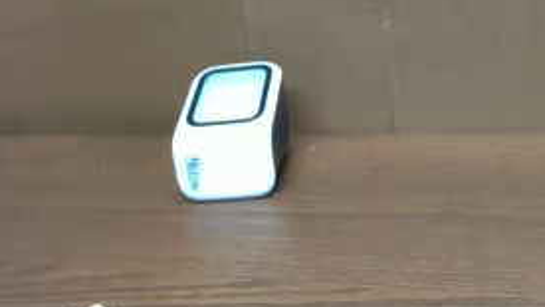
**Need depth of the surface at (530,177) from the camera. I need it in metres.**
0.519 metres

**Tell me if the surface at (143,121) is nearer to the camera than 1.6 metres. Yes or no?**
Yes

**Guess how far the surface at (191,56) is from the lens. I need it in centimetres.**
71.9 centimetres

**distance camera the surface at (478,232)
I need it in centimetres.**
46.0 centimetres

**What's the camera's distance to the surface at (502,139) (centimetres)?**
59.3 centimetres

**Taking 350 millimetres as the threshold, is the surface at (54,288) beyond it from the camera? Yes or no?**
Yes

